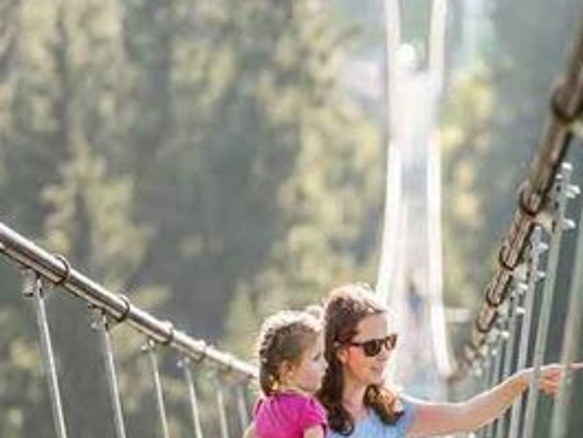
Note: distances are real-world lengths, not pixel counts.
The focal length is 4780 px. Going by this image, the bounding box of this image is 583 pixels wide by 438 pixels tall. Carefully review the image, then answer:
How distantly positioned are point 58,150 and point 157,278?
814 cm

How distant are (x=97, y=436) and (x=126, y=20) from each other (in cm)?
1605

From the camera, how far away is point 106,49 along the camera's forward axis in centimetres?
7942

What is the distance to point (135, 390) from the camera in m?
65.1

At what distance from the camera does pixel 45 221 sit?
231 ft

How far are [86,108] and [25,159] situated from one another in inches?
141

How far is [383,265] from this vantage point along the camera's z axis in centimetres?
6137

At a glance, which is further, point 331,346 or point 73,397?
point 73,397

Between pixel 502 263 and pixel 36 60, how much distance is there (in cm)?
6529

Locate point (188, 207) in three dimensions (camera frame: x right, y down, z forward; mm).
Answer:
(-1721, -183, 79685)

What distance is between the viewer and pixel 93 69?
76.5 m

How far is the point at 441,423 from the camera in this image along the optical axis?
8142 millimetres

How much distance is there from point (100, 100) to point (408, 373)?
7942 millimetres

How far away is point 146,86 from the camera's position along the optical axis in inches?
3115

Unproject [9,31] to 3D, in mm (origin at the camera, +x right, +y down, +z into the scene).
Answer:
(-4667, -3099, 79452)

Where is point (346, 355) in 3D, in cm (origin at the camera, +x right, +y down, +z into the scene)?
(9, 22, 778)

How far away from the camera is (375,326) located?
776 cm

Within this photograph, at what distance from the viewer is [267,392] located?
804 centimetres

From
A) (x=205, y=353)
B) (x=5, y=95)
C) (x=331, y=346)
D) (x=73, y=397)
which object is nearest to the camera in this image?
(x=331, y=346)

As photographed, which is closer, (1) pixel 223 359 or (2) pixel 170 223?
(1) pixel 223 359

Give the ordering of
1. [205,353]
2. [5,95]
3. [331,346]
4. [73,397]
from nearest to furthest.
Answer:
[331,346]
[205,353]
[73,397]
[5,95]

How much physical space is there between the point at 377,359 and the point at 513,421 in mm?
1117

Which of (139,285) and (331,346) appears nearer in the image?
(331,346)
